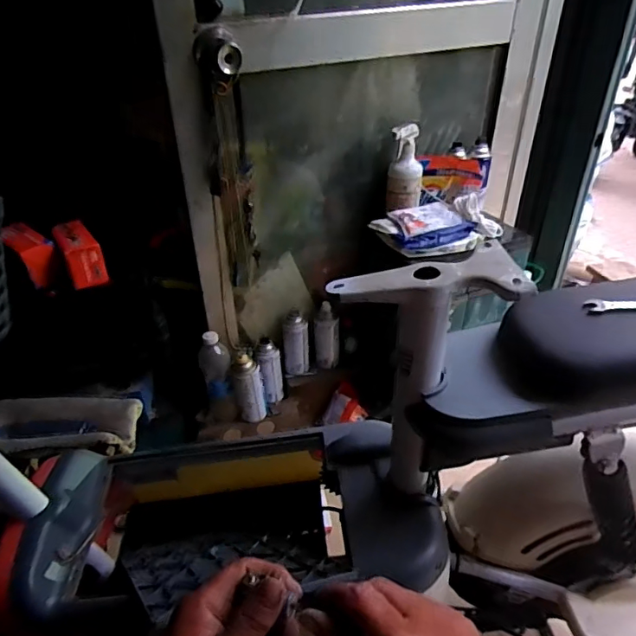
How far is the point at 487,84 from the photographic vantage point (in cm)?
111.8

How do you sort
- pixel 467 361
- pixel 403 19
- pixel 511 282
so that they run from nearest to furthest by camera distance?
pixel 511 282 → pixel 467 361 → pixel 403 19

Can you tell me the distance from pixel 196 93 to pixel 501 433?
0.753 metres

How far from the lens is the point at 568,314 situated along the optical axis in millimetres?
555

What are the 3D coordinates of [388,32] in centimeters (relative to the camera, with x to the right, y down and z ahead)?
(13.4, -54.9, 102.1)

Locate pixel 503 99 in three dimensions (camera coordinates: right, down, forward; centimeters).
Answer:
(39.7, -46.6, 114.0)

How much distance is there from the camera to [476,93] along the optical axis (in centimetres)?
112.0

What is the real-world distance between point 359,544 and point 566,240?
43.25 inches

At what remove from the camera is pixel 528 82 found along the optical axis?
3.848ft

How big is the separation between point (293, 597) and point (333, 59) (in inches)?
37.25

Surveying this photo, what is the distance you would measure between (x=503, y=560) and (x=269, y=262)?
709 mm

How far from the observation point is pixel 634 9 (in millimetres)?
1167

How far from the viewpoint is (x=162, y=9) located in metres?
0.820

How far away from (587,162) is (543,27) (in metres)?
0.341

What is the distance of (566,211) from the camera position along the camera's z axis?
4.494 feet

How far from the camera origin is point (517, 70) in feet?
3.704

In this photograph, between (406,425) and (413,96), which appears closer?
(406,425)

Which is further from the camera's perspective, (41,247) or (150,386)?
(150,386)

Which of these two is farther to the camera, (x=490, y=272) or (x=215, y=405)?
(x=215, y=405)

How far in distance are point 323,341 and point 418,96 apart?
563mm

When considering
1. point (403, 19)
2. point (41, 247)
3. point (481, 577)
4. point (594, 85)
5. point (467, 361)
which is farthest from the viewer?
point (594, 85)

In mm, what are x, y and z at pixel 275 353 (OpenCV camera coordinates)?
(-99, 84, 1167)

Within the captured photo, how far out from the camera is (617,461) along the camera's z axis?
52.4cm
